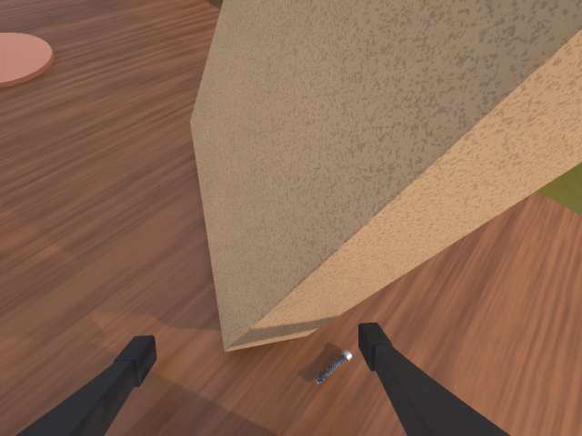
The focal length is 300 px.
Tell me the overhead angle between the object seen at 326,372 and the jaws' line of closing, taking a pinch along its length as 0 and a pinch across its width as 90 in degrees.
34°

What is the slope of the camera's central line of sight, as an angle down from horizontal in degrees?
55°

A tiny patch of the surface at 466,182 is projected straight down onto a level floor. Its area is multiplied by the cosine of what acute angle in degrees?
90°

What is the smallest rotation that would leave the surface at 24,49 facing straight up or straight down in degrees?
0°

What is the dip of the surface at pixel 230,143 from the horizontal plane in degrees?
69°

